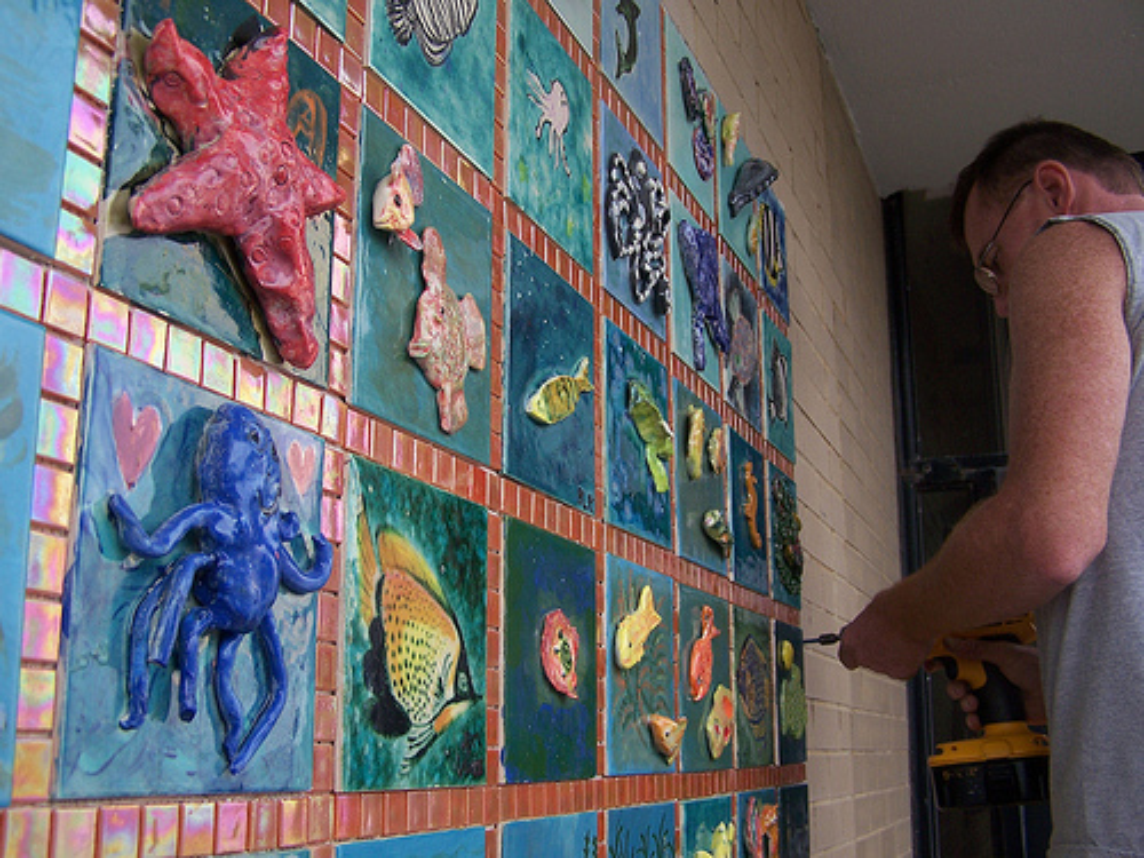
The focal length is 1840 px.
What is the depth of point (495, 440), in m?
1.517
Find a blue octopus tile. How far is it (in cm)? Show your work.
Location: (159, 582)
Endpoints: (186, 385), (186, 792)
Apparent span = 792 - 385 = 407 px
Actual span: about 23.9 cm
Depth = focal length * actual span / apparent span = 1840 * 23.9 / 407 = 108.0 cm
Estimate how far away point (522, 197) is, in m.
1.623
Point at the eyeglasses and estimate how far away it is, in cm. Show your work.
Location: (991, 250)
Endpoints: (982, 289), (1030, 179)
Apparent span = sqrt((1030 - 982)^2 + (289 - 179)^2) = 120 px
Actual span: about 12.0 cm
Depth = focal length * actual span / apparent span = 1840 * 12.0 / 120 = 184.0 cm
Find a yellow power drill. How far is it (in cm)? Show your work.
Location: (1001, 735)
Endpoints: (991, 804), (994, 625)
Apparent span = sqrt((994 - 991)^2 + (804 - 625)^2) = 179 px
Actual span: about 18.3 cm
Depth = focal length * actual span / apparent span = 1840 * 18.3 / 179 = 188.1 cm
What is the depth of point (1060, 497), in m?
1.406
